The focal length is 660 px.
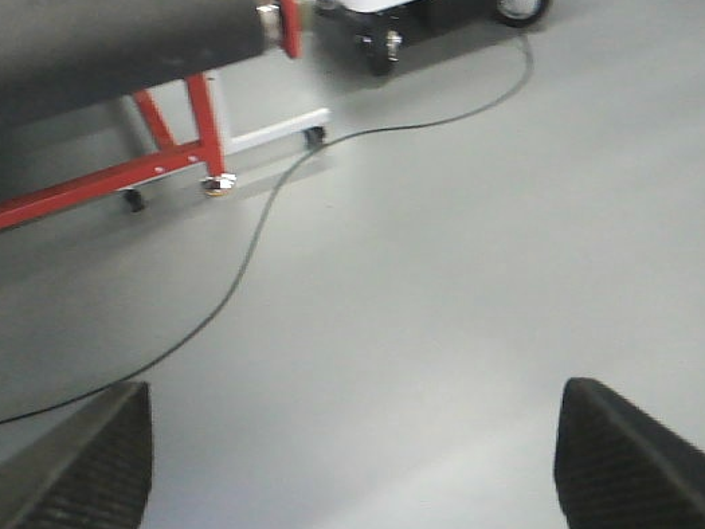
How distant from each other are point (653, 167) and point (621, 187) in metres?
0.12

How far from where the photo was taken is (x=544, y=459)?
117.6 centimetres

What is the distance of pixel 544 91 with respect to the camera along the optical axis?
1881mm

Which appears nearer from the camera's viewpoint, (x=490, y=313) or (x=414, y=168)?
(x=490, y=313)

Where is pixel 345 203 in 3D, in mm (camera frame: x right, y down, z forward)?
(-16, -149, 1613)

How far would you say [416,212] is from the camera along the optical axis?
1585 mm

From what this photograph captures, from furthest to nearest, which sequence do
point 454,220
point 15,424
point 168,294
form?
point 454,220
point 168,294
point 15,424

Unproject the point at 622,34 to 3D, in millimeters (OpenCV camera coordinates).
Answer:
(830, -710, 2051)

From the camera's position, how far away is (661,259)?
146.1 centimetres

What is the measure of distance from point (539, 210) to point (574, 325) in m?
0.34

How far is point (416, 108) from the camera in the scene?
73.12 inches

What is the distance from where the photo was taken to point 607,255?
4.840 feet

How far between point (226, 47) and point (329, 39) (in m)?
1.43

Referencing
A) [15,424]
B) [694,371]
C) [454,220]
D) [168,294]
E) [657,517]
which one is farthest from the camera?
[454,220]

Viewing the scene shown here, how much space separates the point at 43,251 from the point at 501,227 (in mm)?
1059

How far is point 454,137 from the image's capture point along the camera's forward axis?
1.76 meters

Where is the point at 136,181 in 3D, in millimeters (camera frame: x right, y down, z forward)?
(-497, -191, 1533)

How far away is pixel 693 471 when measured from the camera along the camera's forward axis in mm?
87

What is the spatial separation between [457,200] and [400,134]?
28.8 centimetres

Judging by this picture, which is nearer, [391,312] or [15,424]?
[15,424]

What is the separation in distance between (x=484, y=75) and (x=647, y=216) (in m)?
0.67

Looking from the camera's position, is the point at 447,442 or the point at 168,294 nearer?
the point at 447,442

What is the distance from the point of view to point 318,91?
1.92 m
